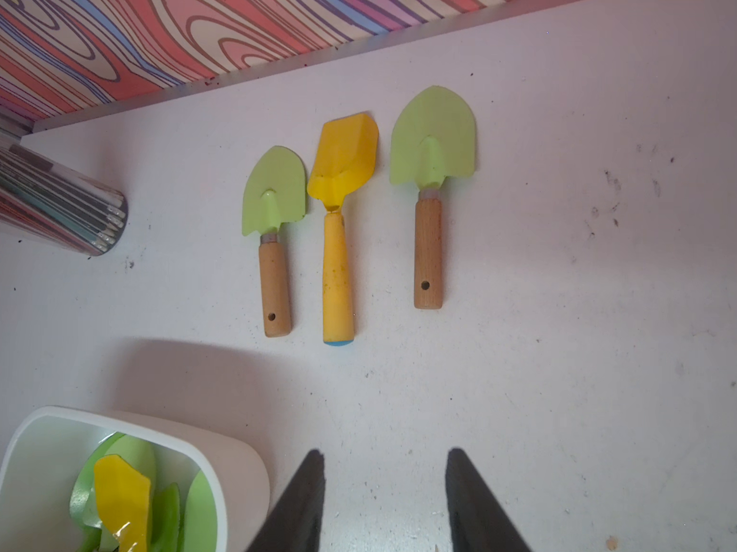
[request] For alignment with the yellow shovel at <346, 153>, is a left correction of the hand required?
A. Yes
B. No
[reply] A. Yes
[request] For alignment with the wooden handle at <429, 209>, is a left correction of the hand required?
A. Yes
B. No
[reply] B. No
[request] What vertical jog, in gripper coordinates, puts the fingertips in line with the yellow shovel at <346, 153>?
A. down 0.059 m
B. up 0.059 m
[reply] B. up 0.059 m
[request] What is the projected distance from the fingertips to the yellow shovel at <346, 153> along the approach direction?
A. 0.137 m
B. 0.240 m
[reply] B. 0.240 m
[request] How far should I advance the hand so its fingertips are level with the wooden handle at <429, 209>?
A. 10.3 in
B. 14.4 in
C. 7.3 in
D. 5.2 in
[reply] C. 7.3 in
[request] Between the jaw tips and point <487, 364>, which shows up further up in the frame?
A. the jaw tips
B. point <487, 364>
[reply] B. point <487, 364>
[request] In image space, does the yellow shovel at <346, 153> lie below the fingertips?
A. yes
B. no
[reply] B. no
